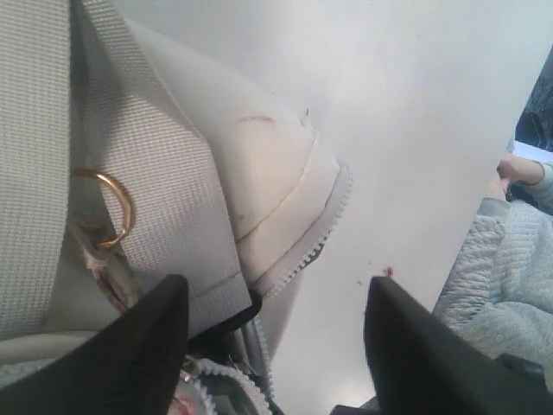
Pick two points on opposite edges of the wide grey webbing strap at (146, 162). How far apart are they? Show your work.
True size ≈ 3.2 cm
Endpoints: (113, 175), (205, 141)
Size in pixels = √((205 - 113)² + (175 - 141)²) = 98 px
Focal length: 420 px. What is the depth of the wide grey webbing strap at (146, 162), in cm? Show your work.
Distance from the camera = focal length · true size / size in pixels = 420 · 3.2 / 98 = 13.7 cm
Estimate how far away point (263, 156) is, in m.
0.165
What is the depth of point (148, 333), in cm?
8.5
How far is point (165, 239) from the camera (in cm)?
15.8
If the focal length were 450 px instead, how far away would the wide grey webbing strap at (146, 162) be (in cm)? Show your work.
Distance from the camera = focal length · true size / size in pixels = 450 · 3.2 / 98 = 14.7 cm
